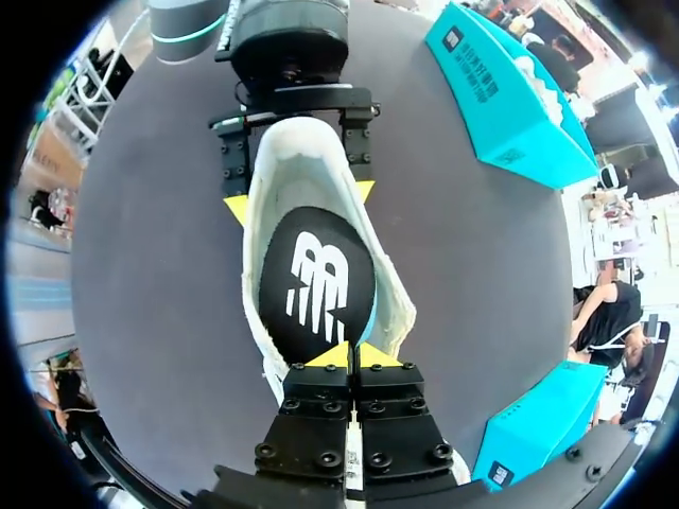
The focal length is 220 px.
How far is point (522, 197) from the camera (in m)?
0.296
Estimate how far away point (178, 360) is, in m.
0.162
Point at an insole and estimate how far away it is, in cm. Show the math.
Position in the image: (316, 283)
Endpoints: (260, 285), (375, 285)
Span in pixels = 375 − 260 = 115 px
Actual span ≈ 6.5 cm
Depth = focal length × actual span ÷ span in pixels = 220 × 6.5 ÷ 115 = 12.4 cm
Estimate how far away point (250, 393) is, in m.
0.179
